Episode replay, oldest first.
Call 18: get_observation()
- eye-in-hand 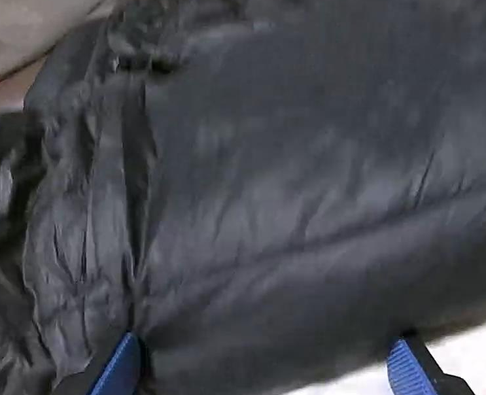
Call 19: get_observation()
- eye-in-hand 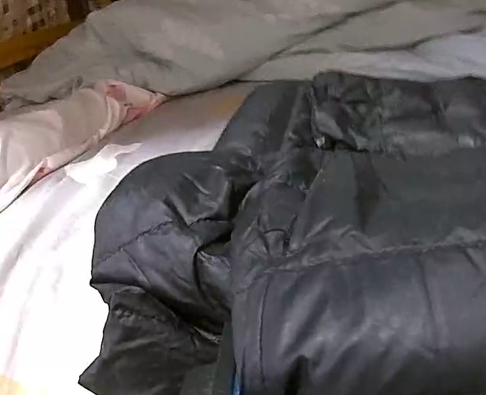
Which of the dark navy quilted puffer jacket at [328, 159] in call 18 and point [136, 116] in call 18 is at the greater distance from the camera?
point [136, 116] in call 18

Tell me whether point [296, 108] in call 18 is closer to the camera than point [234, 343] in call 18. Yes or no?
No.

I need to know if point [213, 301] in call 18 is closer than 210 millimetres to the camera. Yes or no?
Yes.

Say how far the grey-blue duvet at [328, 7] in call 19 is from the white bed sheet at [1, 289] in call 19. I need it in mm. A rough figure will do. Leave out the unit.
640

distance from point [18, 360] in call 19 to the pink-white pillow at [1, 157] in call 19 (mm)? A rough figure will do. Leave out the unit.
369

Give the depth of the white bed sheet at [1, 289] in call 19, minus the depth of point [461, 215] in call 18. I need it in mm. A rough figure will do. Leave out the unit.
169

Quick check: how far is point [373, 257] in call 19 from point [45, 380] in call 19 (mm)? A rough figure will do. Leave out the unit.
179

